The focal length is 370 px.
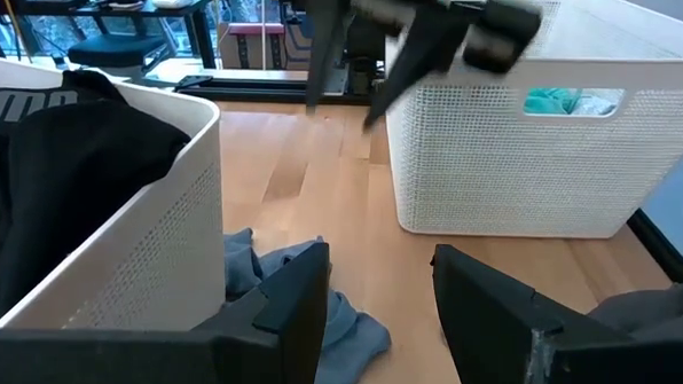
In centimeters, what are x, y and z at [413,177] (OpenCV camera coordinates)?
(7.7, -1.6, 40.2)

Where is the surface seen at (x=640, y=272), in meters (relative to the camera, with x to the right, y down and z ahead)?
(0.329, 0.089, 0.408)

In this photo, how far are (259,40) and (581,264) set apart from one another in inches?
131.62

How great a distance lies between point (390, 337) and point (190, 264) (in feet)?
0.628

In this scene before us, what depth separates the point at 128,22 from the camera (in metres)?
2.787

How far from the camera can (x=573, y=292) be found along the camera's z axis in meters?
0.385

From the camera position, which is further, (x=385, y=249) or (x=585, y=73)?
(x=385, y=249)

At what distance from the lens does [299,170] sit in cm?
55.8

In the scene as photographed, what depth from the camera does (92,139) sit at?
0.482 ft

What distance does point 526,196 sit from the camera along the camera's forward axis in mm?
400

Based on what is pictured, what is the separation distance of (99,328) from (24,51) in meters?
3.871

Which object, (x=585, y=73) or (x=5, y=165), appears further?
(x=585, y=73)

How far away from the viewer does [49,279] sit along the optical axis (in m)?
0.122

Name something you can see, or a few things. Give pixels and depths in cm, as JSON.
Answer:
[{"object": "pale garment", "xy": [351, 343], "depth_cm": 32.0}]

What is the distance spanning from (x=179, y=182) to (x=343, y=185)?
35.0cm

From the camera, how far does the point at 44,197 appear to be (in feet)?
0.441

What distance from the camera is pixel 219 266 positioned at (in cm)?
28.9

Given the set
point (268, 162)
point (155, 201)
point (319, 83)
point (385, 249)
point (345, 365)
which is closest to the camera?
point (155, 201)
